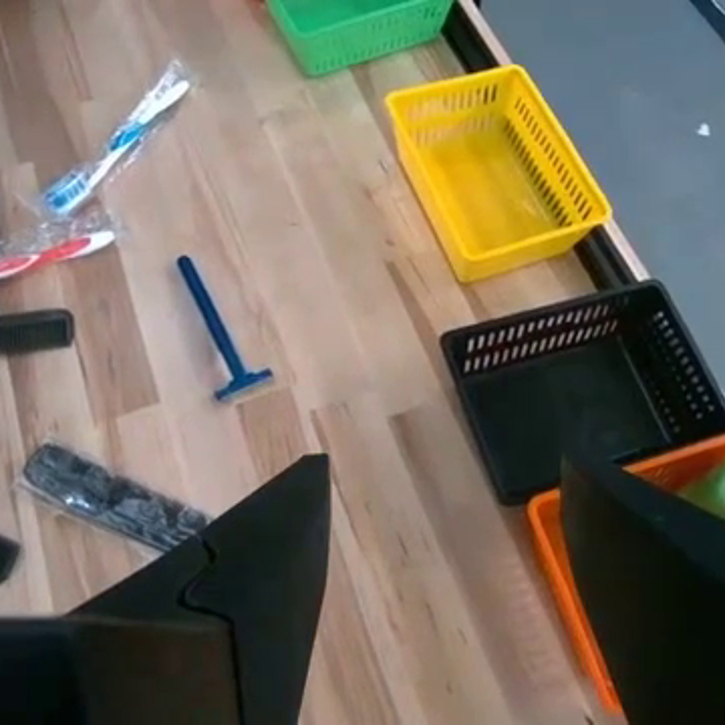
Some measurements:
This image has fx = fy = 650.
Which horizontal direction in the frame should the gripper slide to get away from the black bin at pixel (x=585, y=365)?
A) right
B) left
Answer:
B
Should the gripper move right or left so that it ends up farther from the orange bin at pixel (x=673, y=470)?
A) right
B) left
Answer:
B
